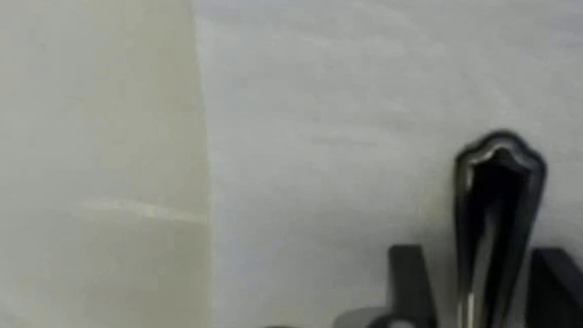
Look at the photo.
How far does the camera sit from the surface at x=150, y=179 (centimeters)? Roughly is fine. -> I'd say 19 centimeters.
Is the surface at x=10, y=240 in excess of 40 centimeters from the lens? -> No
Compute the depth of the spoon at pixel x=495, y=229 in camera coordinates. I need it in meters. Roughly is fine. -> 0.15 meters from the camera.
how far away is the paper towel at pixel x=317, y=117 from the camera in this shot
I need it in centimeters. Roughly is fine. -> The camera is 17 centimeters from the paper towel at pixel x=317, y=117.
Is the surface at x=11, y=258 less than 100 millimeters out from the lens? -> No
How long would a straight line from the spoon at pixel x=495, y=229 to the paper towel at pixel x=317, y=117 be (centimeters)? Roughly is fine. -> Roughly 5 centimeters in a straight line.
